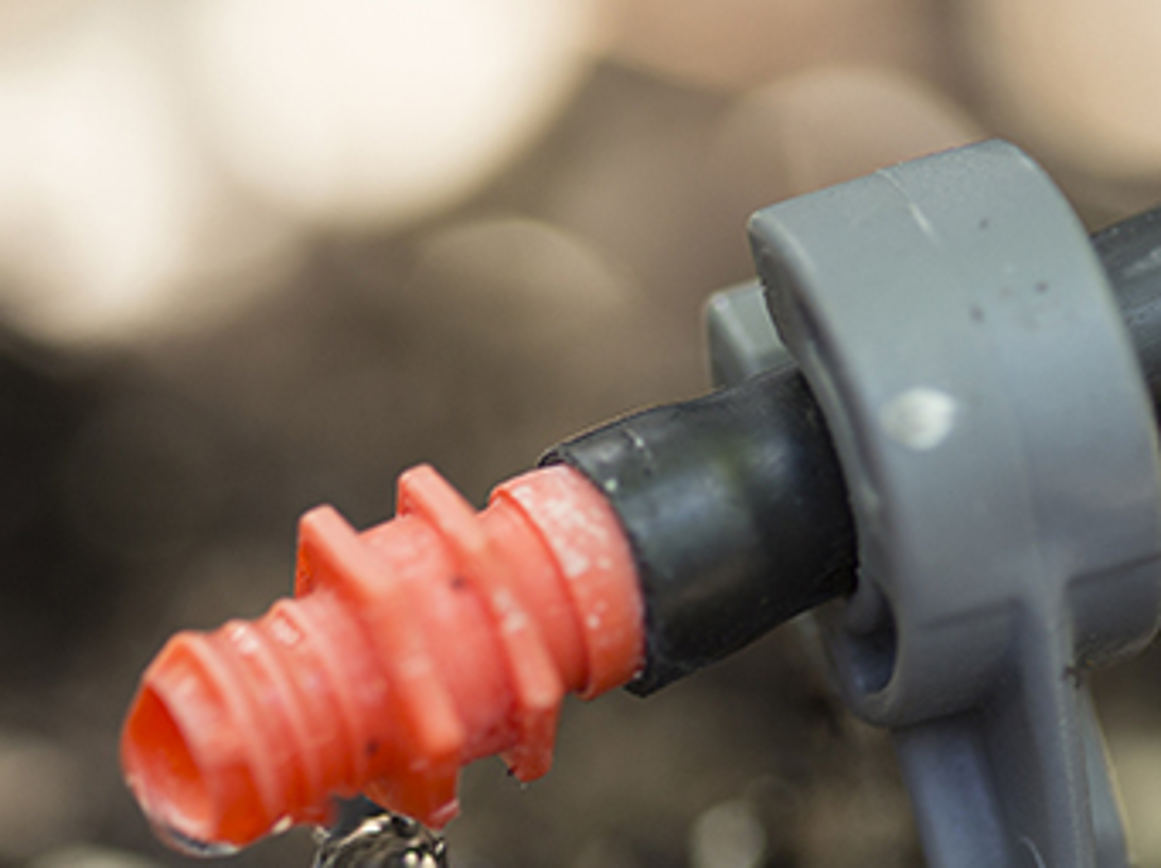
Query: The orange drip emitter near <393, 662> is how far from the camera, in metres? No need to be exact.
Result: Maybe 0.09 metres.
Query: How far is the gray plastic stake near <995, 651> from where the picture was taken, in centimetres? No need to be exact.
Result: 10 centimetres or so.
